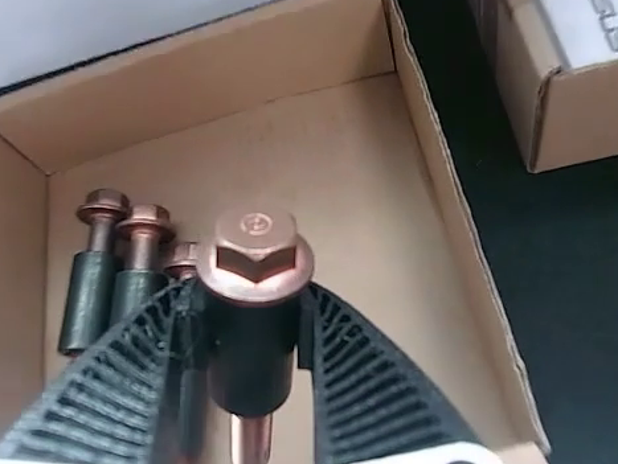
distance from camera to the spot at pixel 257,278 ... 11 cm
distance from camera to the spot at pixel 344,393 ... 10 cm
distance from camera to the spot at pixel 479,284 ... 17 cm
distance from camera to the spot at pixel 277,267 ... 11 cm
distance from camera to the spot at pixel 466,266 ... 18 cm
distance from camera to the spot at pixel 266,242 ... 11 cm
